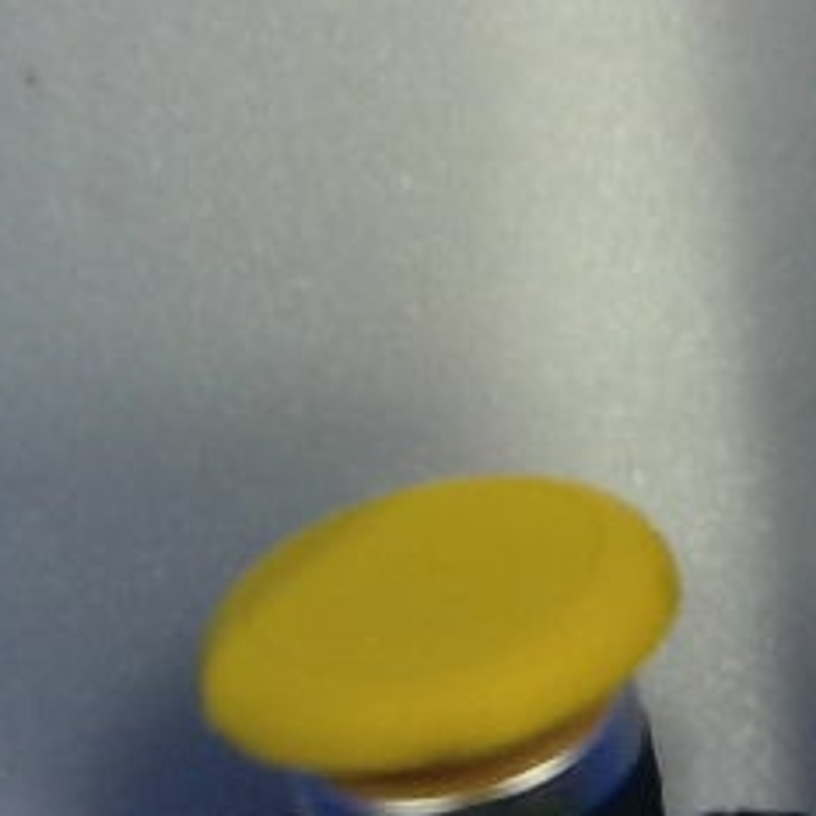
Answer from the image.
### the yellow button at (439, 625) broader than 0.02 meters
Yes.

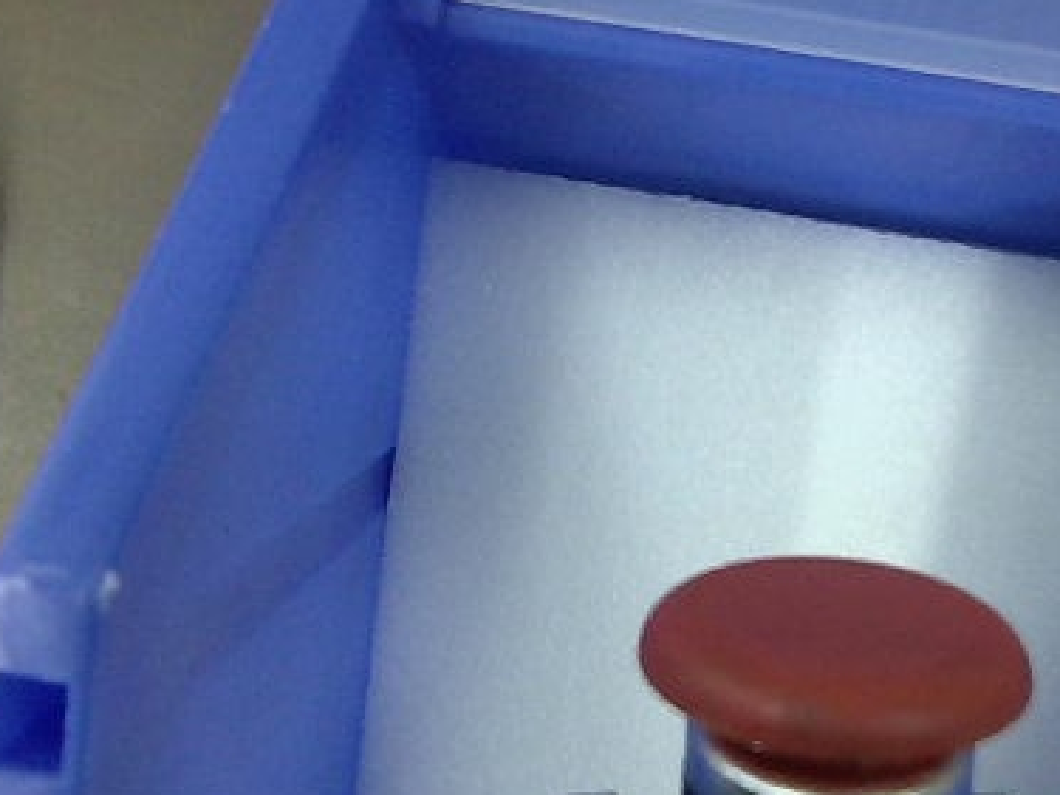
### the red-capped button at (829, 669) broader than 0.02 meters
Yes.

